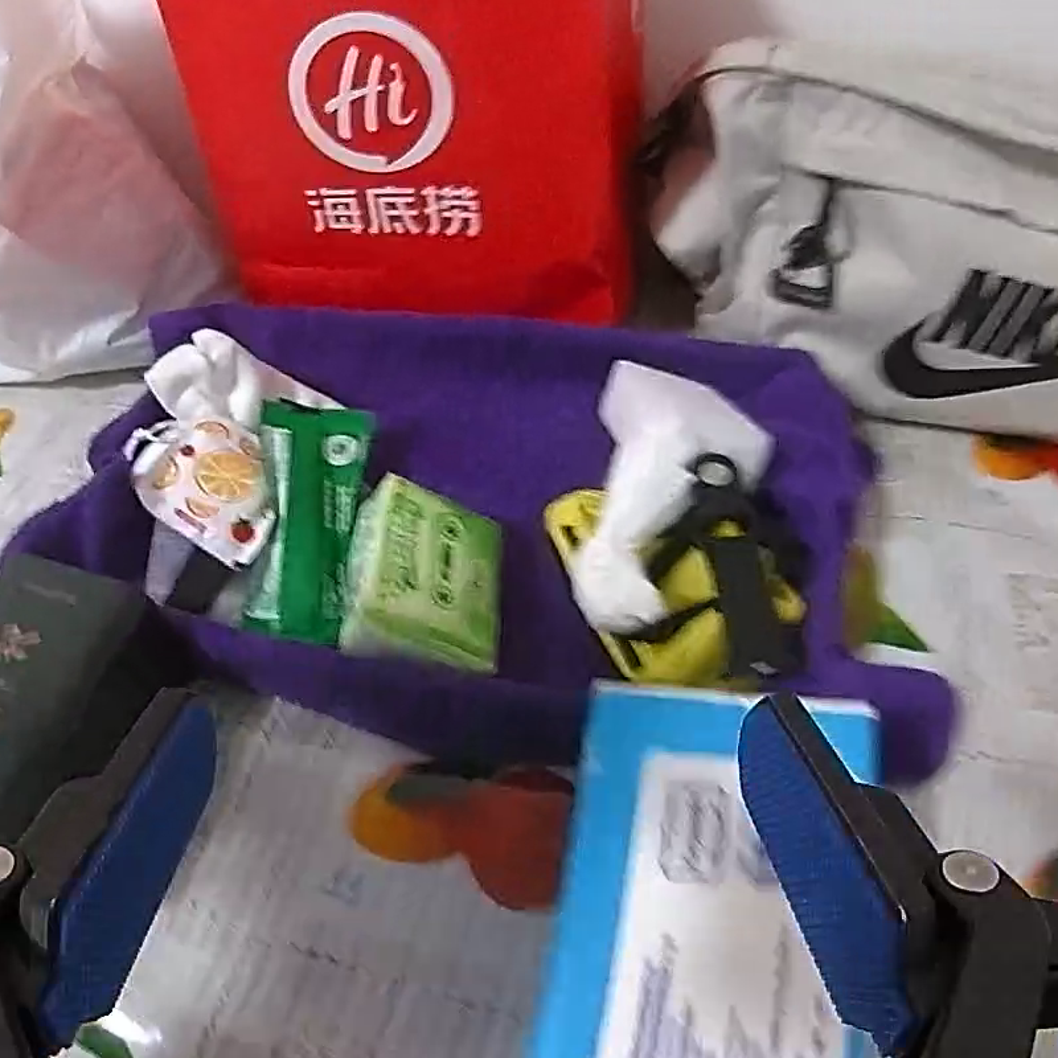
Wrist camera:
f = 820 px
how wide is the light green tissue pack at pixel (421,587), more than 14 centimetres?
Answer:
No
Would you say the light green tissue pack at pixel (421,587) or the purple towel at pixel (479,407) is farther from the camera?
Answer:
The purple towel
